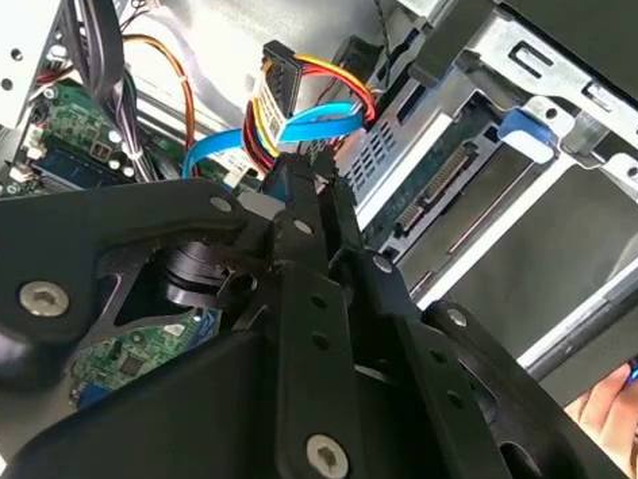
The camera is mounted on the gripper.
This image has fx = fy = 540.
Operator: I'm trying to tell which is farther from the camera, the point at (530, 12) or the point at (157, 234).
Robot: the point at (530, 12)
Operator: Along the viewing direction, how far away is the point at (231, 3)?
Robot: about 28.6 cm
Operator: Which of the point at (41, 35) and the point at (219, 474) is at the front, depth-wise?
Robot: the point at (219, 474)
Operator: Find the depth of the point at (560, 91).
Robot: about 15.0 cm
